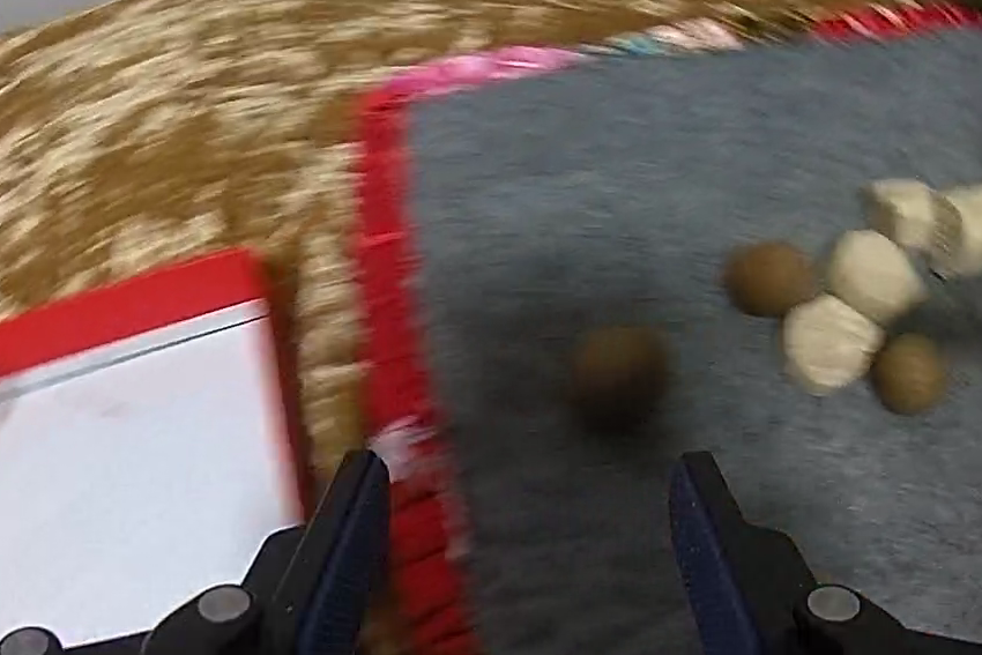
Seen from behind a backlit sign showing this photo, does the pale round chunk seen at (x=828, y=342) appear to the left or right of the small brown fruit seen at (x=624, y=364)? left
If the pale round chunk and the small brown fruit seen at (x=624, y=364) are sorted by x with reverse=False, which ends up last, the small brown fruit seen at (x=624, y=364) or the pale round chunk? the pale round chunk
